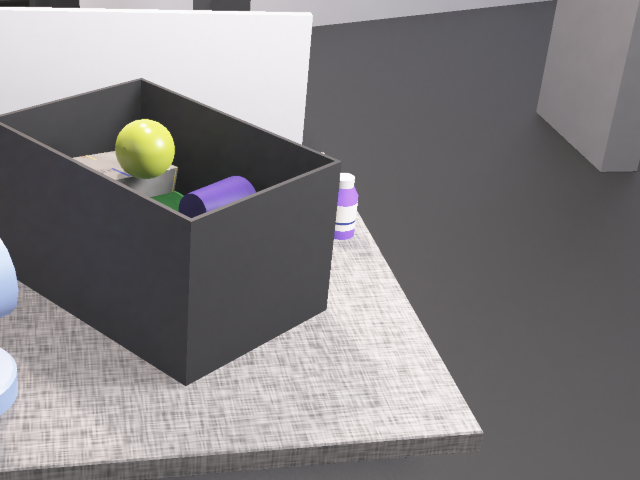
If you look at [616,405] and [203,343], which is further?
[616,405]

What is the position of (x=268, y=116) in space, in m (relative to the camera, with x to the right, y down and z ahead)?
(-0.101, -0.243, 2.109)

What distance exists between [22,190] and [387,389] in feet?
1.739

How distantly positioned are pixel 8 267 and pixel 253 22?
992 millimetres

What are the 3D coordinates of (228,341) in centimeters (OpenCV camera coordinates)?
(-11.2, 12.4, 130.9)

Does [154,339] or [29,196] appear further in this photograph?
[29,196]

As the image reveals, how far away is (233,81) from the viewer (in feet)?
6.754

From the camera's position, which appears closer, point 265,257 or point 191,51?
point 265,257

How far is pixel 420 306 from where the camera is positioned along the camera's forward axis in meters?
2.757

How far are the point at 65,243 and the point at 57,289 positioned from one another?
7.9 cm

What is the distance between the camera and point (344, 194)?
5.282ft

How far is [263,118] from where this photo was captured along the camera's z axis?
83.03 inches

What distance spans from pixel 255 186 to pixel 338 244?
0.704ft

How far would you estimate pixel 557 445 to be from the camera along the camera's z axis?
229.3 centimetres

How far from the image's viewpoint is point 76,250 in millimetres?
1339

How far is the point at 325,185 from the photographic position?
53.00 inches

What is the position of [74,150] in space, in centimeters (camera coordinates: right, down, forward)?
(-34.5, -12.6, 150.7)

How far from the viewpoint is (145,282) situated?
1.264m

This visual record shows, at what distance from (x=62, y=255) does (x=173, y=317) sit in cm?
20.7

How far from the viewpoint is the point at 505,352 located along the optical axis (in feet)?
8.526

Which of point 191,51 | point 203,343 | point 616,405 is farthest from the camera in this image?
point 616,405

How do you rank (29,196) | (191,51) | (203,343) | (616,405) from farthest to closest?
(616,405) → (191,51) → (29,196) → (203,343)

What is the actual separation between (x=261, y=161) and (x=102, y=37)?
2.178 ft
